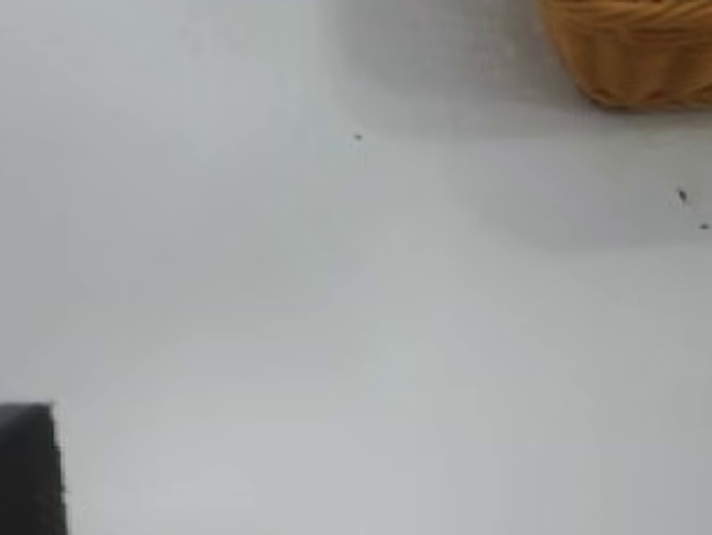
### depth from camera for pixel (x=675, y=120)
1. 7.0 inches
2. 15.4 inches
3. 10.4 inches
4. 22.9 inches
2

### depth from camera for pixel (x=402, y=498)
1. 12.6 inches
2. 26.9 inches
1

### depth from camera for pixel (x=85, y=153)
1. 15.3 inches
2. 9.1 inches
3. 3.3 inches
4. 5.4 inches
1

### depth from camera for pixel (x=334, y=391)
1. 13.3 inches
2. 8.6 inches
1

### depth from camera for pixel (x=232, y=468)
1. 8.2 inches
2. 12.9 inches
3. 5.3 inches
2

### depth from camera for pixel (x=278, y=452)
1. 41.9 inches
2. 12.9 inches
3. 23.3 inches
2

